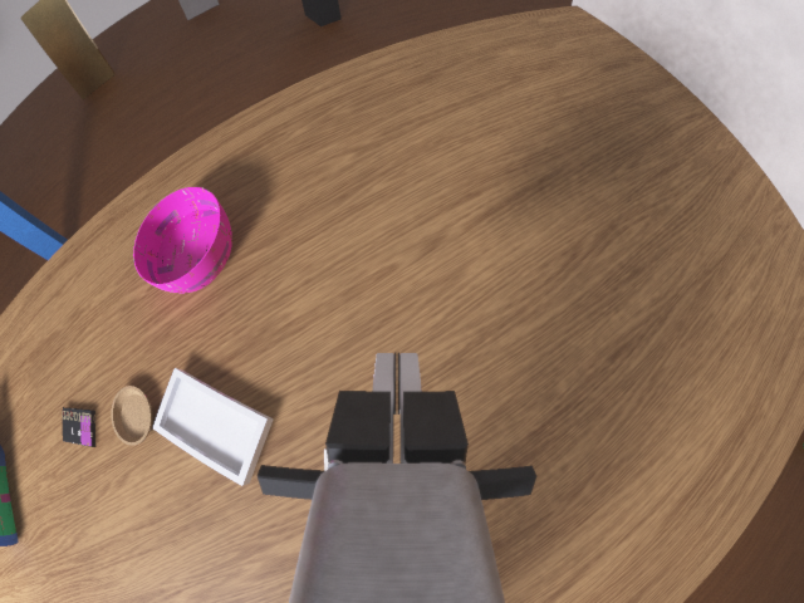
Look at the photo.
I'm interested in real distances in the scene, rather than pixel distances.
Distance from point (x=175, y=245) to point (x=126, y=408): 17.4 centimetres
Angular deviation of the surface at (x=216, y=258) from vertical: 7°
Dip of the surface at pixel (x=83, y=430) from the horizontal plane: 0°
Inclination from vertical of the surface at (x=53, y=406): 90°
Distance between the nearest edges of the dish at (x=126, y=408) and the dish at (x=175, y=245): 9.7 centimetres
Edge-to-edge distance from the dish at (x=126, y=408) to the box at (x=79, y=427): 3.9 centimetres
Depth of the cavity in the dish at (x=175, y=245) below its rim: 3.4 centimetres
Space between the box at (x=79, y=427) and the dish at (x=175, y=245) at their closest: 15.8 centimetres
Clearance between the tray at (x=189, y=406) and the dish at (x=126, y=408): 0.7 centimetres
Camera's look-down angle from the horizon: 71°
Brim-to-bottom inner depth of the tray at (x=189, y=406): 0.8 centimetres
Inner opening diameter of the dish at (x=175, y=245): 10.1 centimetres
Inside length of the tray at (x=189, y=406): 9.1 centimetres
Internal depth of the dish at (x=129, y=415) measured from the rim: 0.8 centimetres
